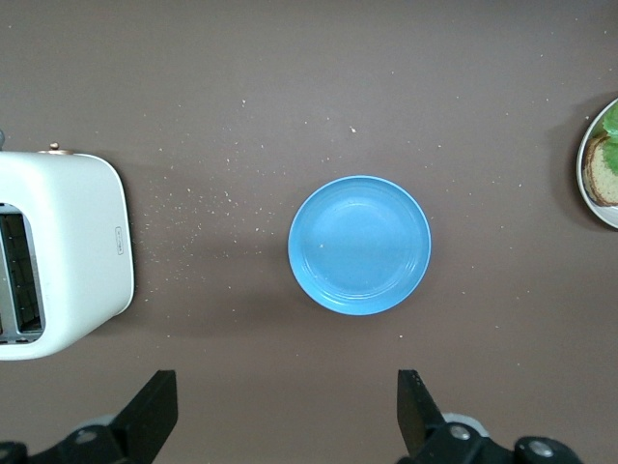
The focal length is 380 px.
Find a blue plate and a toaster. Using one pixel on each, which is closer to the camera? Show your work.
Blue plate: pixel (359, 242), depth ≈ 53.7 cm
Toaster: pixel (68, 280), depth ≈ 39.5 cm
Depths: 39.5 < 53.7
Closer to the camera: toaster
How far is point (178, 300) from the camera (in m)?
0.558
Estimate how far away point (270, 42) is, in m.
0.497
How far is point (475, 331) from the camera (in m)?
0.568
